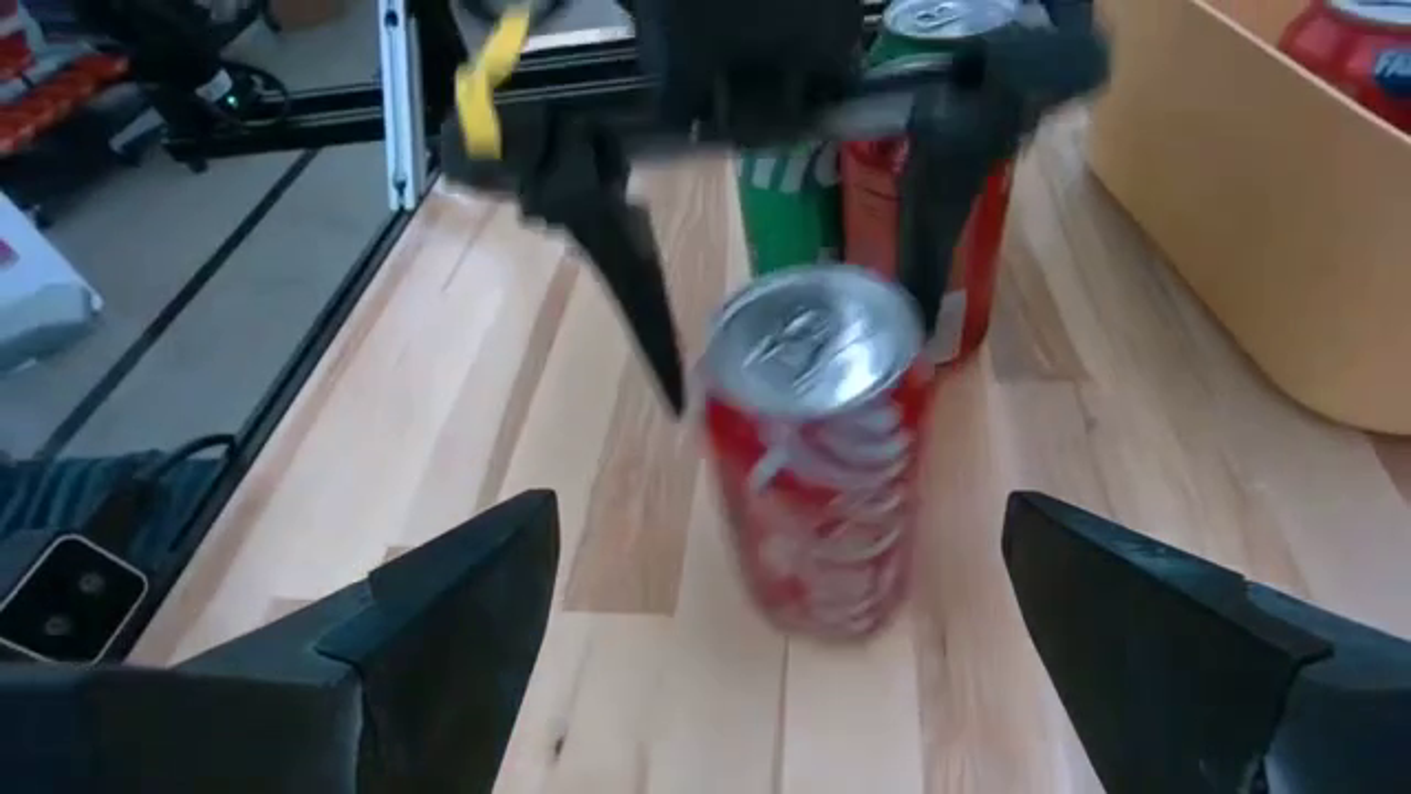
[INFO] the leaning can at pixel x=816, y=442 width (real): 5.6 cm.
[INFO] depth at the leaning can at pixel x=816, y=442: 17.8 cm.
